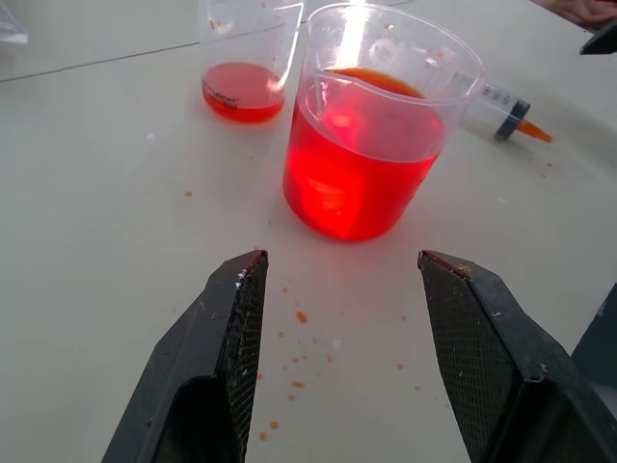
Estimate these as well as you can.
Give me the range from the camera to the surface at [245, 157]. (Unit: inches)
10.6 inches

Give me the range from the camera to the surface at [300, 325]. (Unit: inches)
7.8 inches

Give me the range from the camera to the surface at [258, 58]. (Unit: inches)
10.3 inches

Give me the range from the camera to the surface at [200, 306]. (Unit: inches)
2.8 inches

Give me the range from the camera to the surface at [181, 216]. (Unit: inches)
8.9 inches

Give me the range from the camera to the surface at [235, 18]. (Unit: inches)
9.4 inches

